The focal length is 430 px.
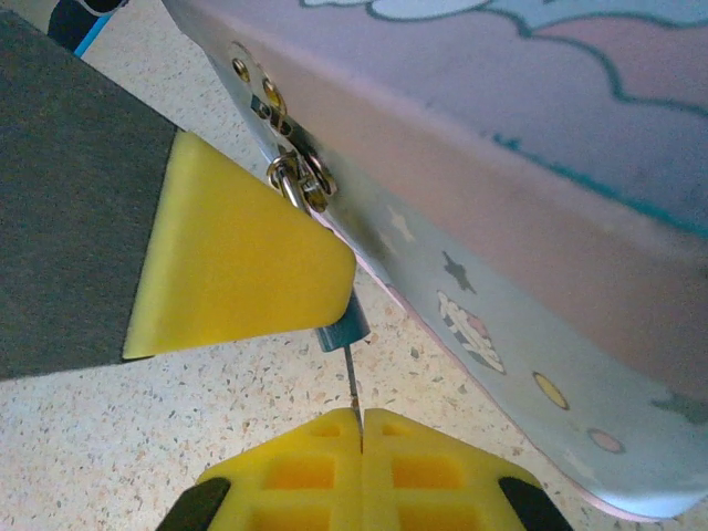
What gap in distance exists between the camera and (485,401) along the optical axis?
136mm

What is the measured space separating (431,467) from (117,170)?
68 millimetres

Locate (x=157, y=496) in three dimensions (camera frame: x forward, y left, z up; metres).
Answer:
(0.187, 0.086, -0.099)

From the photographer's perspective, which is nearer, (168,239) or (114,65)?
(168,239)

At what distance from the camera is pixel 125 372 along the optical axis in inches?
9.06

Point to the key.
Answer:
[352,387]

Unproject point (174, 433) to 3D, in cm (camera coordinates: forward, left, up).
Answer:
(19.6, 8.3, -7.4)

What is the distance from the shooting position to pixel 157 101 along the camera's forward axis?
340mm

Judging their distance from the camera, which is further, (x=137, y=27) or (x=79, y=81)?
(x=137, y=27)

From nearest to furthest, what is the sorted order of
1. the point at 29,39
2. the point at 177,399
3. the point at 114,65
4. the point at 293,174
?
the point at 29,39 < the point at 293,174 < the point at 177,399 < the point at 114,65

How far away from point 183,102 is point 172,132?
0.29 m

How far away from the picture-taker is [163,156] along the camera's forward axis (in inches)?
2.53

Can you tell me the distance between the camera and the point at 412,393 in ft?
0.49

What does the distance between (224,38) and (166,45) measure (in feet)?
1.16

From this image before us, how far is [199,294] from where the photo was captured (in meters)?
0.07

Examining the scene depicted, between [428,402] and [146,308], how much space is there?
10.6cm

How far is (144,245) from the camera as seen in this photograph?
0.210 feet

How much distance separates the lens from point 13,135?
6.1 centimetres

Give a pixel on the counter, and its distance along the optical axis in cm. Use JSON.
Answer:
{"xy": [145, 444], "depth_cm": 20.2}
